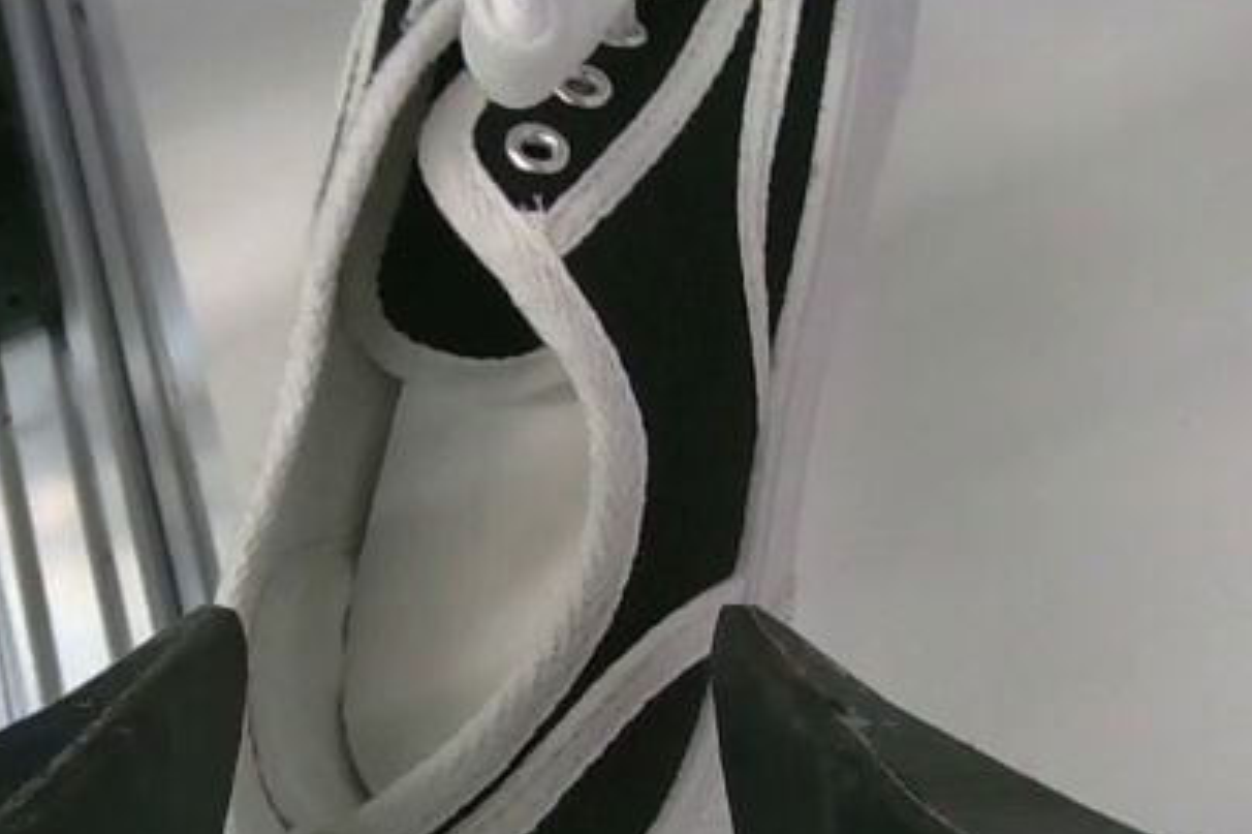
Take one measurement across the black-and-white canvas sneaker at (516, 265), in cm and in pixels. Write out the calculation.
Physical size ≈ 8.0 cm
Opposite edges: (319, 206), (827, 359)
Size in pixels = √((827 − 319)² + (359 − 206)²) = 531 px
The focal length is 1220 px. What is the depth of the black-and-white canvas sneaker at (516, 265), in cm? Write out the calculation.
Distance = focal length × physical size / size in pixels = 1220 × 8.0 / 531 = 18.4 cm
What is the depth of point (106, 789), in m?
0.09
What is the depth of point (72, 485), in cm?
46.6
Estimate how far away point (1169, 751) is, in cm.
36.2
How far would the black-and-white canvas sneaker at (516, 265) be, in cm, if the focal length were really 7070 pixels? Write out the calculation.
Distance = focal length × physical size / size in pixels = 7070 × 8.0 / 531 = 106.5 cm
